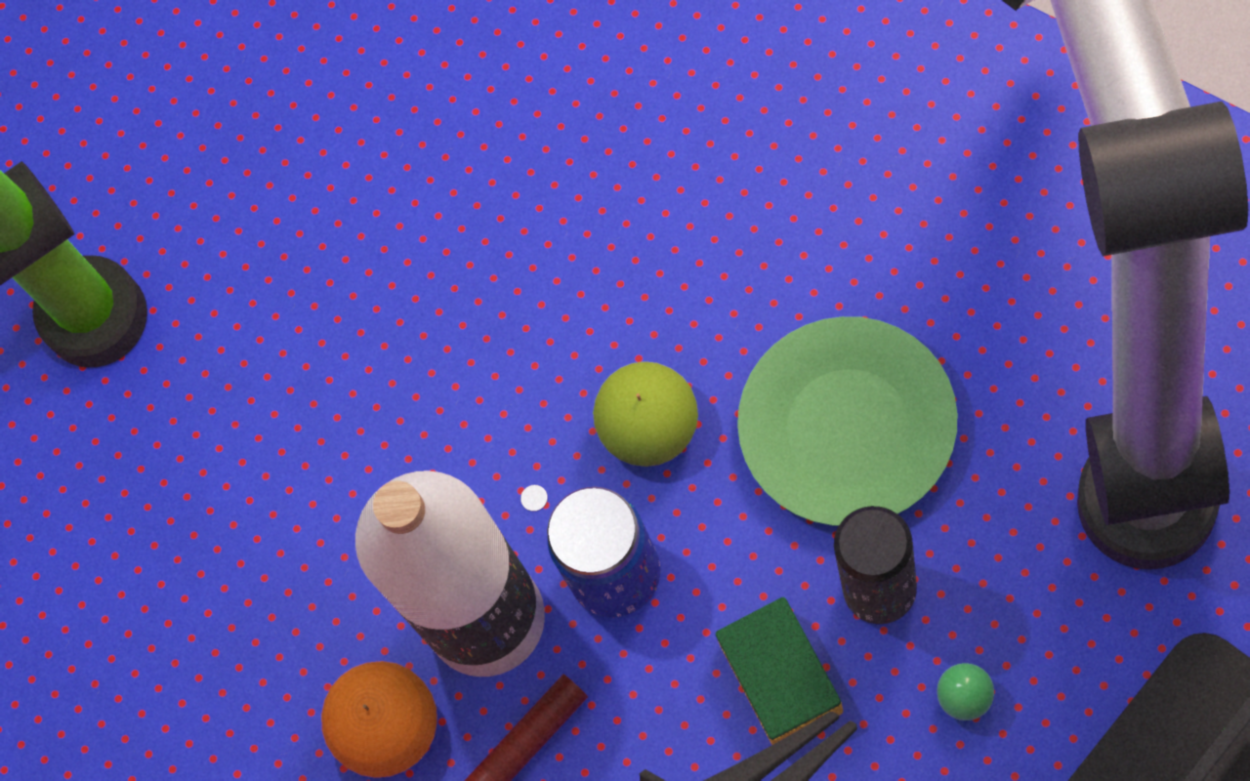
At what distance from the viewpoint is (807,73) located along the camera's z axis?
2027mm

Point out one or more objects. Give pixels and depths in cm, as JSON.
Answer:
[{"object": "bottle", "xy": [450, 573], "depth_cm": 168.2}, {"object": "coin", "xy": [534, 498], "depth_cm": 194.7}]

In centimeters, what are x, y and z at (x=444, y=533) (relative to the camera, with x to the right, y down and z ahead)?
(-11.4, 9.0, 166.6)

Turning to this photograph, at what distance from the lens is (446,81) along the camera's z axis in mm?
2064

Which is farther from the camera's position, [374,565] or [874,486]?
[874,486]

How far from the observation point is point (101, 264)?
2015mm

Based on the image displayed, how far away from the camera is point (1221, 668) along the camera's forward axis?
1837mm

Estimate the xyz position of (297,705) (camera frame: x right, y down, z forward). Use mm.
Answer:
(-239, 230, 1924)

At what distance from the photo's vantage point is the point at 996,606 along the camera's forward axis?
6.170 feet

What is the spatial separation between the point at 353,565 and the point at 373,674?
12.3 centimetres

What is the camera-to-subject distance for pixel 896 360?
1934 millimetres

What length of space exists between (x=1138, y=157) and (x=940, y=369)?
45.3 centimetres

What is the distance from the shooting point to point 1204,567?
187.0cm

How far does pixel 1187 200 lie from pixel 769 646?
51.6cm

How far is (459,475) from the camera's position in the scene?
1962 millimetres

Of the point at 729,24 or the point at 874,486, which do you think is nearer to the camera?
the point at 874,486

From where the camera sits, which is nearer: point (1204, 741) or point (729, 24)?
point (1204, 741)

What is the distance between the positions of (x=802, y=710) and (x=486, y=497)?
0.29 m
